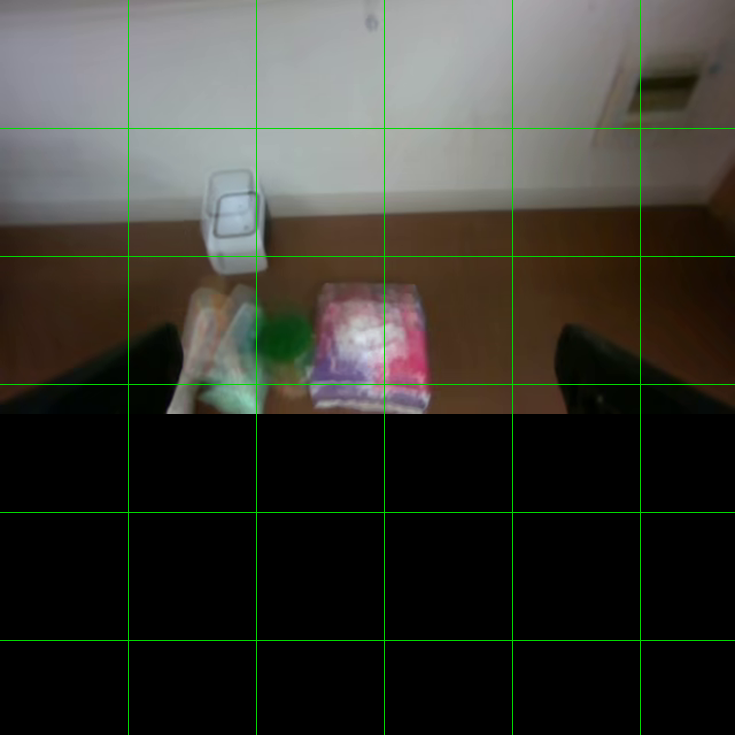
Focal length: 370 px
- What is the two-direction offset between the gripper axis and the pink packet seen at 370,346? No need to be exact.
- 0.01 m right / 0.25 m down
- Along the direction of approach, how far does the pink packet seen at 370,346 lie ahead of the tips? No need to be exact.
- ~0.25 m
